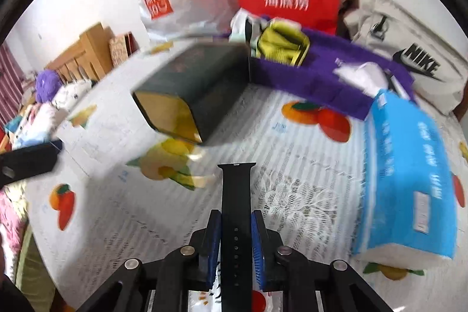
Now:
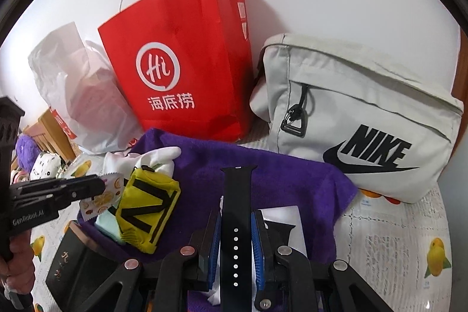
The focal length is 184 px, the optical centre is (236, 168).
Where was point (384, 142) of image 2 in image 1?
[425, 57]
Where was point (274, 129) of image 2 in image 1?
[363, 35]
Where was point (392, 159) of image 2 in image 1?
[430, 69]
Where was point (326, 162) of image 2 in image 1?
[394, 61]
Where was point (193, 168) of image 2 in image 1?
hidden
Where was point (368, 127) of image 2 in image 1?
[417, 45]
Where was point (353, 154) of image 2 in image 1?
[410, 58]
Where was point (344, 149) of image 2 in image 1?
[405, 54]
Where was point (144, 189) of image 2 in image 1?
[283, 35]
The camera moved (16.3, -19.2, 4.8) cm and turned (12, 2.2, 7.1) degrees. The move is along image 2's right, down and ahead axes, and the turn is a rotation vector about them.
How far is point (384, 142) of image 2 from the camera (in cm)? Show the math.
Same point in image 1: (425, 57)
Lens distortion: too large to triangulate
Depth by eye ~ 16.1 cm
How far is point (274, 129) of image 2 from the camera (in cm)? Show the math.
Same point in image 1: (363, 35)
Lens distortion: too large to triangulate
Depth by eye ~ 23.8 cm
